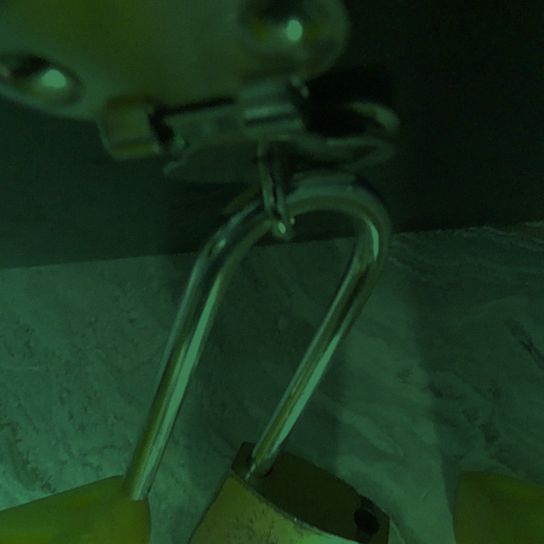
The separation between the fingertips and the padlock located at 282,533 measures 11 mm.
